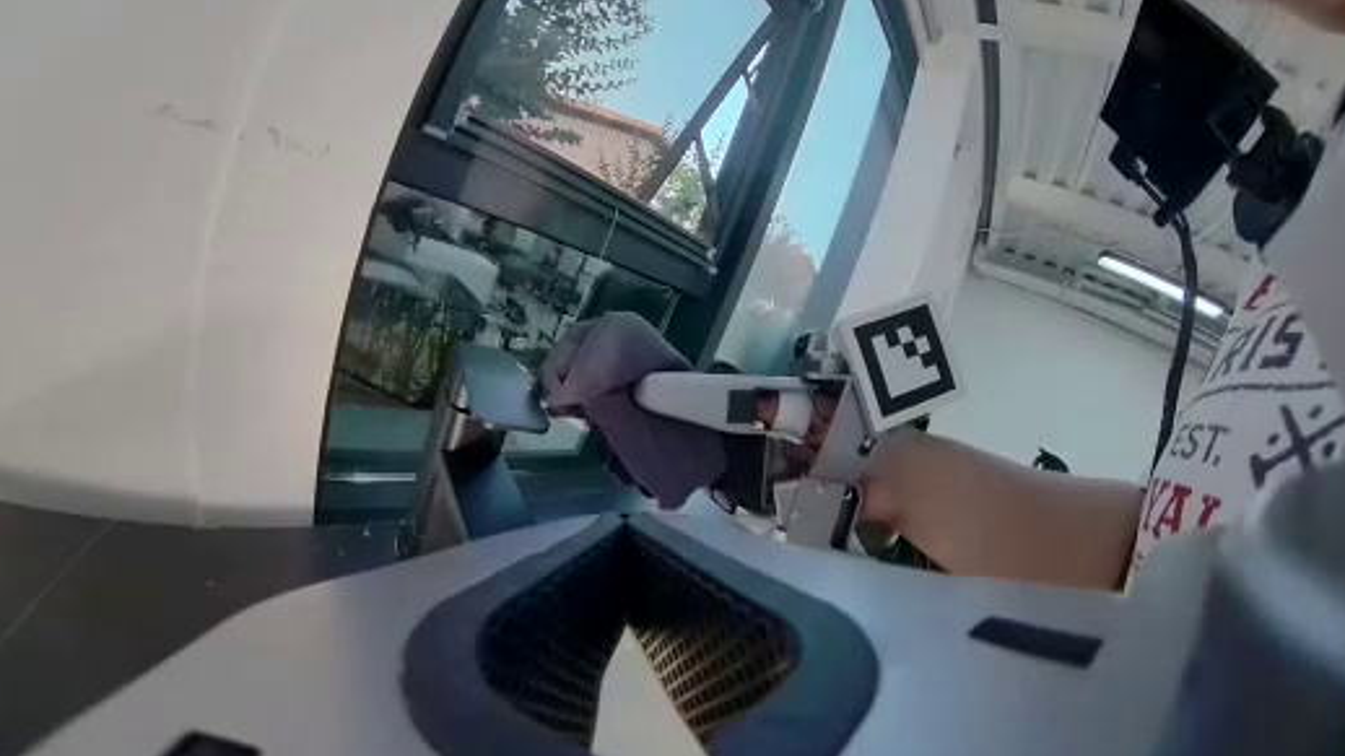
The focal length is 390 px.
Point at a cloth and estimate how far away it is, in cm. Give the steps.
Location: (588, 375)
Endpoints: (566, 335), (712, 482)
Span in the image = √((712 − 566)² + (482 − 335)²) = 207 px
Physical span ≈ 13.7 cm
Distance = focal length × physical span ÷ span in the image = 390 × 13.7 ÷ 207 = 25.8 cm
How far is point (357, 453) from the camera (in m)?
0.686
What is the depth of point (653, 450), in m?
0.241
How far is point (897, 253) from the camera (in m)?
1.434
